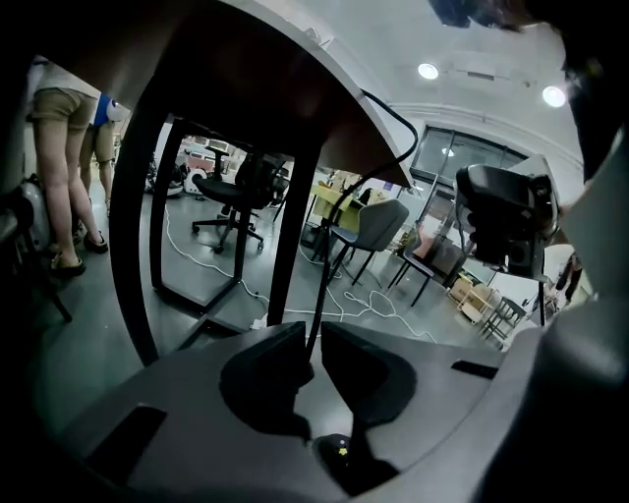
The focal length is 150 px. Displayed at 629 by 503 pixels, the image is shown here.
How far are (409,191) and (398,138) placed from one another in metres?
1.827

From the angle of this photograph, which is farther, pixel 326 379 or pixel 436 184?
pixel 436 184

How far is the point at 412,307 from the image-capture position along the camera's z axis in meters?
1.390

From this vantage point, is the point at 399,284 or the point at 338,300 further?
the point at 399,284

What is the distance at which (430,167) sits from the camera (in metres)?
3.374

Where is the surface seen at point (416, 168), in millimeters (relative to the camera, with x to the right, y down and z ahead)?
(3117, -2539, 3672)

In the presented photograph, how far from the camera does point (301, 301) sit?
919mm

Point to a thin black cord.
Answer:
(329, 256)

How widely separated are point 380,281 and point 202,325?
1.772m

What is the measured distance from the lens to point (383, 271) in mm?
2104

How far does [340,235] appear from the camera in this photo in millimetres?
1139

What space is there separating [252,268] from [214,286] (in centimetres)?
31.8

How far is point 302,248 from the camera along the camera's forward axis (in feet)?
5.690

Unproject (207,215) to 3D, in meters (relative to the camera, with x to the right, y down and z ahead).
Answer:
(-1.206, -0.402, 1.444)

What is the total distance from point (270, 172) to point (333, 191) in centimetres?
68.6

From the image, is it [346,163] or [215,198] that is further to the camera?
[215,198]

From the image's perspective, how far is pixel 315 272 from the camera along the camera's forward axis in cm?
133.6

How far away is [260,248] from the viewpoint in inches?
51.98
